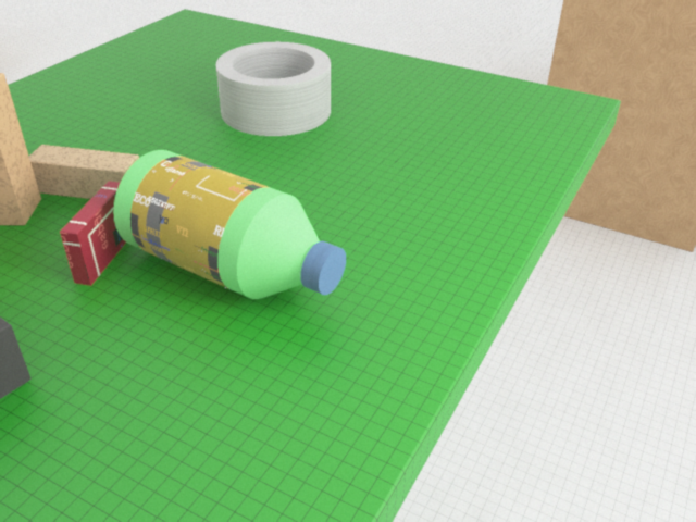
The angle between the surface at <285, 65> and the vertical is 0 deg.
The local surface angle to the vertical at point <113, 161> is 90 deg.
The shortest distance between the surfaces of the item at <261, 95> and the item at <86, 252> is 17 centimeters.
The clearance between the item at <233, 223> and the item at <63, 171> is 5 centimeters.
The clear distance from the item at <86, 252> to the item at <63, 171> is 4 centimeters.
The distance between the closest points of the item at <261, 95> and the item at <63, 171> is 12 centimeters.
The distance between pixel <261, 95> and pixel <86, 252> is 23 centimeters.
